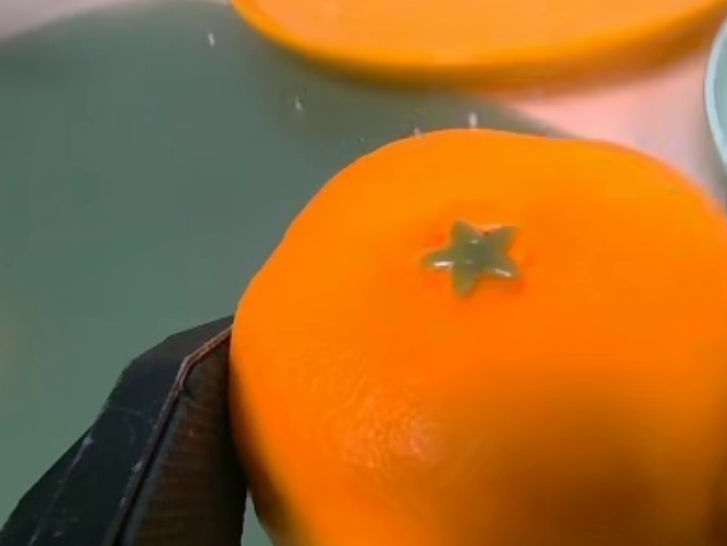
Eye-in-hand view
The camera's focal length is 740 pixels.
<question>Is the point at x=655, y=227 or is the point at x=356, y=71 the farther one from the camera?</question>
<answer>point at x=356, y=71</answer>
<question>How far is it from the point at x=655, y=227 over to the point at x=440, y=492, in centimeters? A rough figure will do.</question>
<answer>4</answer>
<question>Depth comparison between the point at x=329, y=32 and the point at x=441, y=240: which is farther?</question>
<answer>point at x=329, y=32</answer>
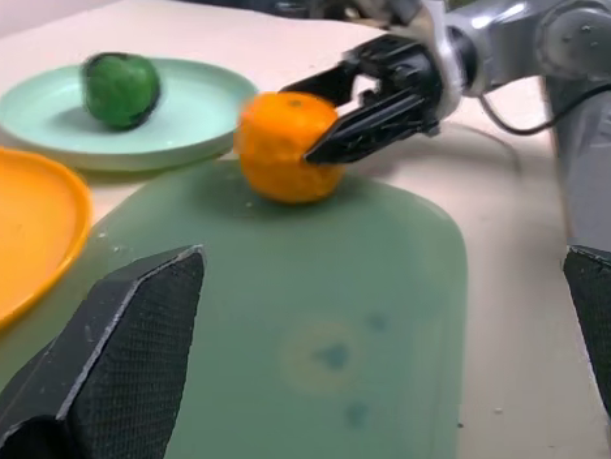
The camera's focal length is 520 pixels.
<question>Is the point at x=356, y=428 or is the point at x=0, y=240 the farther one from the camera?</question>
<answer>point at x=0, y=240</answer>
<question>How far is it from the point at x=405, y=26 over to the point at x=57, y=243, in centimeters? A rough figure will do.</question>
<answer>25</answer>
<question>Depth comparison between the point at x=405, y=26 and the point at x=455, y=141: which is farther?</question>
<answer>point at x=455, y=141</answer>
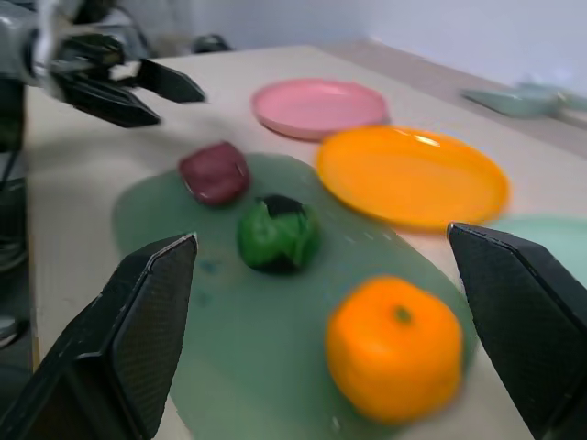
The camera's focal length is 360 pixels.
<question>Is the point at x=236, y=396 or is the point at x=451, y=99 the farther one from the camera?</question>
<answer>point at x=451, y=99</answer>
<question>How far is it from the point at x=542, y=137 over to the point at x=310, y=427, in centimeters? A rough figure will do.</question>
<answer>51</answer>
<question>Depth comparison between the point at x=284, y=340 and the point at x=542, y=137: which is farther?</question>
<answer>point at x=542, y=137</answer>
